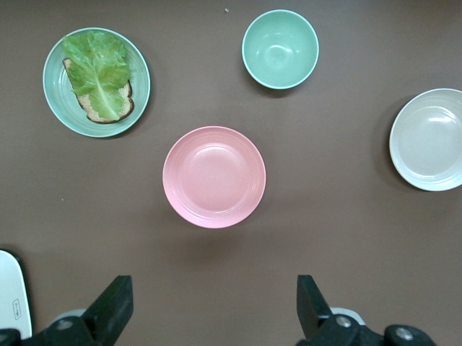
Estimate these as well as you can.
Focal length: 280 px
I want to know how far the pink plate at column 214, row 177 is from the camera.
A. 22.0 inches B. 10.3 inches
A
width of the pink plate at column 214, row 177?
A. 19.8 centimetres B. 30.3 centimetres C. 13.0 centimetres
A
